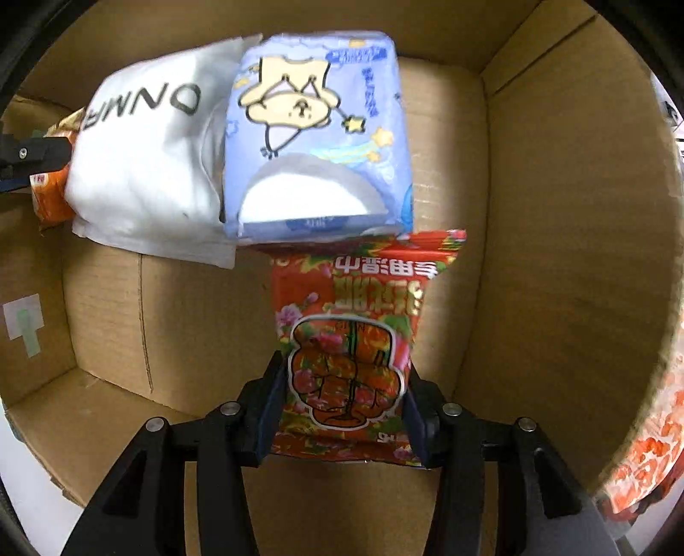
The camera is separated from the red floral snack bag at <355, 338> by 9.2 centimeters.
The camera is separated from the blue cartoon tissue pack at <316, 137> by 7.6 centimeters.
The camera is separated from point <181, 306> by 13.3 centimeters.
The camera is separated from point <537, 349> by 7.6 centimeters.
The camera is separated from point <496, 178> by 10.7 centimeters.
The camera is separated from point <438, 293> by 12.4 centimeters.
